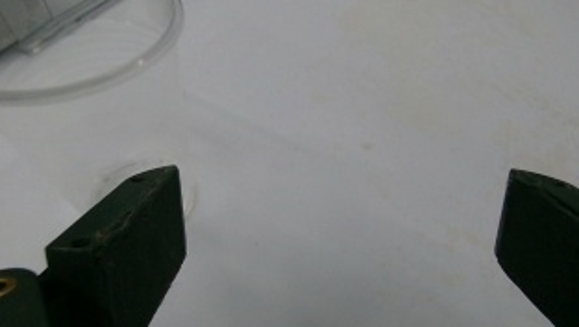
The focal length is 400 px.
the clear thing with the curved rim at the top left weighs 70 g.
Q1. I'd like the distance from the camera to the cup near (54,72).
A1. 15.1 centimetres

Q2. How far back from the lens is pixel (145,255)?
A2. 7.3 centimetres

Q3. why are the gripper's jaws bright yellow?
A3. they aren't yellow, the gripper's jaws are black or very dark.

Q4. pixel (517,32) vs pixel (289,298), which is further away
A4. pixel (517,32)

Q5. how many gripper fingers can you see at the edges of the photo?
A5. there are two gripper fingers, one on each side.

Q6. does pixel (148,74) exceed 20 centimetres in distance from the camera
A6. no

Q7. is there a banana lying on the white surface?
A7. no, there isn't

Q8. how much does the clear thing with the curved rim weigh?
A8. 70 g

